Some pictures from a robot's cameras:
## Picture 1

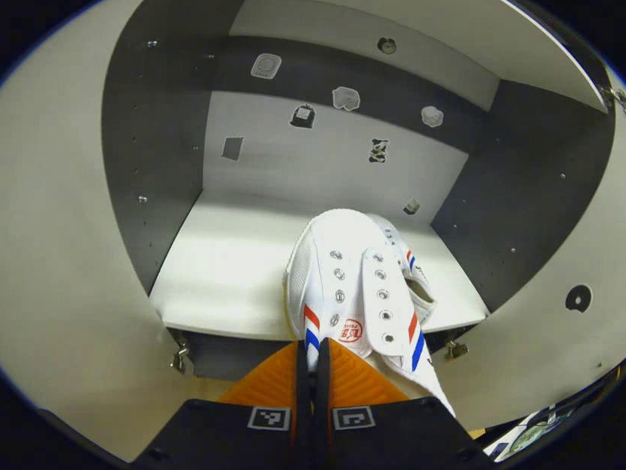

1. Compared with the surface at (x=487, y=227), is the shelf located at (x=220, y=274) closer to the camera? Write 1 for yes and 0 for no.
1
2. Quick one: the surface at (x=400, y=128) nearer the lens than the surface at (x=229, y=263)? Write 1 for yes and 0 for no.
0
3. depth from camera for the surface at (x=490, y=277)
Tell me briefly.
The surface at (x=490, y=277) is at a depth of 0.326 metres.
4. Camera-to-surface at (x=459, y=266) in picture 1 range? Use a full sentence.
From the look of it, the surface at (x=459, y=266) in picture 1 is 0.406 metres from the camera.
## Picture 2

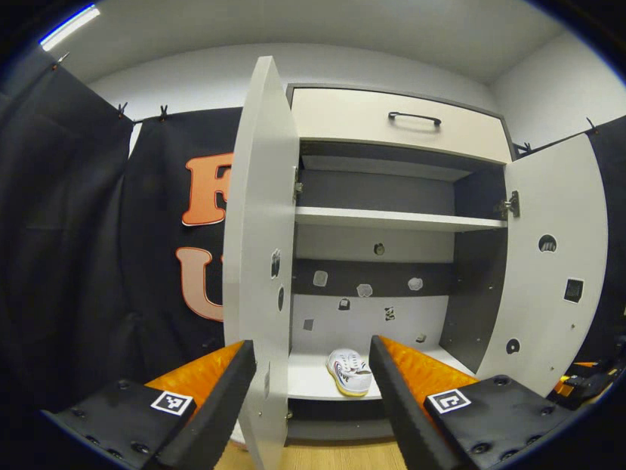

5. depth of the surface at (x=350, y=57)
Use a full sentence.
Measured from the camera, the surface at (x=350, y=57) is 1.135 metres away.
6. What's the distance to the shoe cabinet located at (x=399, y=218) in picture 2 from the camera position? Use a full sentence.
The camera is separated from the shoe cabinet located at (x=399, y=218) in picture 2 by 0.446 metres.
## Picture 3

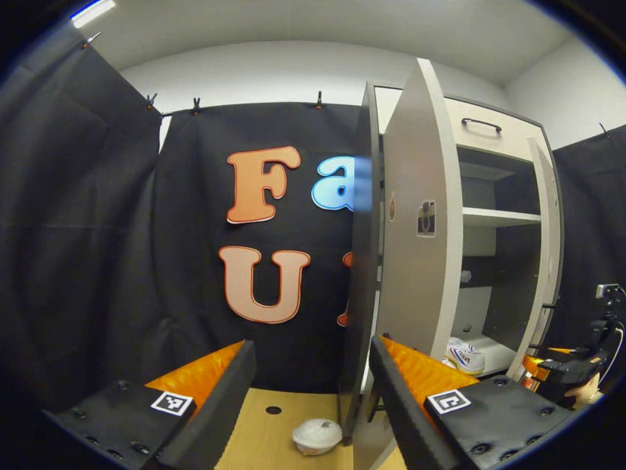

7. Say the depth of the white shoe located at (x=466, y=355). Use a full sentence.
The white shoe located at (x=466, y=355) has a depth from the camera of 0.486 metres.
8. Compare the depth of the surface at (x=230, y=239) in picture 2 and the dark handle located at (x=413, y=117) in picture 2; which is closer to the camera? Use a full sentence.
The surface at (x=230, y=239) in picture 2 and the dark handle located at (x=413, y=117) in picture 2 differ in depth, and the closer of them is the surface at (x=230, y=239) in picture 2.
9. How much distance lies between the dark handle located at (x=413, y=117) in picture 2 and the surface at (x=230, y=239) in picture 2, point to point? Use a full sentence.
The direct distance between the dark handle located at (x=413, y=117) in picture 2 and the surface at (x=230, y=239) in picture 2 works out to 0.468 metres.
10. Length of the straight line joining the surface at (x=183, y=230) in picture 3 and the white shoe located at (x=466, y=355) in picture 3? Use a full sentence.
The distance separating the surface at (x=183, y=230) in picture 3 and the white shoe located at (x=466, y=355) in picture 3 is roughly 1.048 metres.
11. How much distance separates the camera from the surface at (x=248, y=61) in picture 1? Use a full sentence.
Looking through the camera, the surface at (x=248, y=61) in picture 1 is about 0.263 metres away.
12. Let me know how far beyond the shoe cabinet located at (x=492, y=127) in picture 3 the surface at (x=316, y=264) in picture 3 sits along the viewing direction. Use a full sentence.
Seen from the camera, the surface at (x=316, y=264) in picture 3 lies further off than the shoe cabinet located at (x=492, y=127) in picture 3 by about 0.408 metres.
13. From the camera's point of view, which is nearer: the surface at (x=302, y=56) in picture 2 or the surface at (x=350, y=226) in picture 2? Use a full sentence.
Of the surface at (x=302, y=56) in picture 2 and the surface at (x=350, y=226) in picture 2, nearest the camera position is the surface at (x=350, y=226) in picture 2.
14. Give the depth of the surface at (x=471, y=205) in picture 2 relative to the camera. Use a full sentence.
The depth of the surface at (x=471, y=205) in picture 2 is 0.583 metres.
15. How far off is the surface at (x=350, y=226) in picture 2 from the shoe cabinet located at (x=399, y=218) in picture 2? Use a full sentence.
As the crow flies, the shoe cabinet located at (x=399, y=218) in picture 2 to the surface at (x=350, y=226) in picture 2 is 0.221 metres.
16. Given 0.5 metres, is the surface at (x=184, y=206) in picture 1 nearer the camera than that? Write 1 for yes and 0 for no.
1
